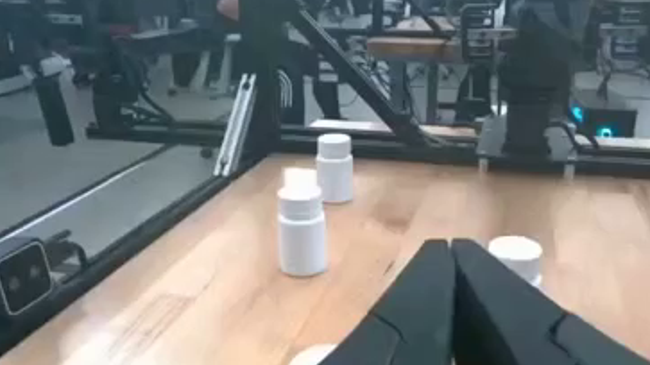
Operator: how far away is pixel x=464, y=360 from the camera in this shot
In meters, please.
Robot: 0.085m
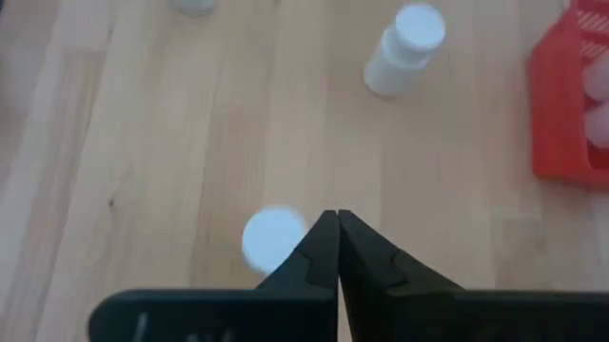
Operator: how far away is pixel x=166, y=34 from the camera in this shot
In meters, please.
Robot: 0.262m
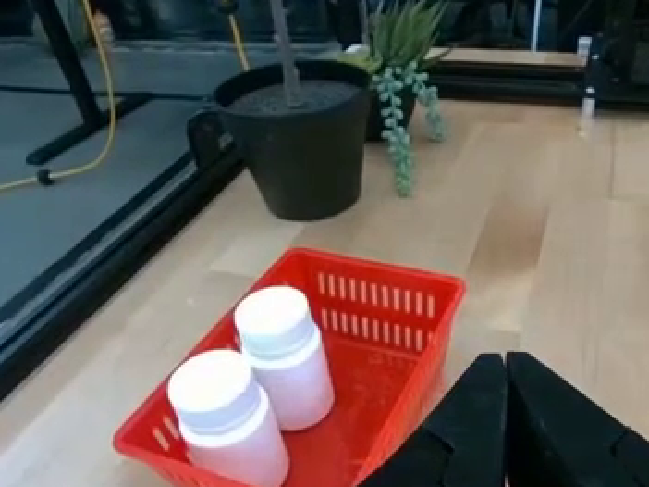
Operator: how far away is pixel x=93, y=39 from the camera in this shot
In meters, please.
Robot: 3.510m
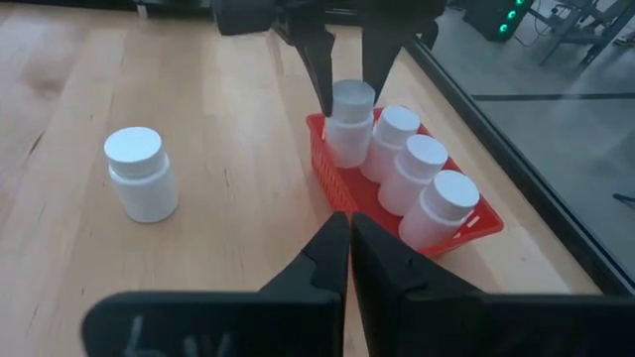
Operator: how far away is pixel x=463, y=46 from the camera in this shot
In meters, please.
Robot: 2.883m
